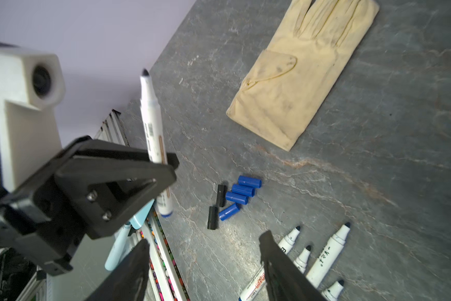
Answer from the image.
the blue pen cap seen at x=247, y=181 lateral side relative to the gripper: Right.
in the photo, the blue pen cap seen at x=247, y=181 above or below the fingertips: Above.
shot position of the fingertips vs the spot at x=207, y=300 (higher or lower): Higher.
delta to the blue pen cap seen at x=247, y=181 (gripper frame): 2.6 inches right, 2.9 inches down, 6.2 inches forward.
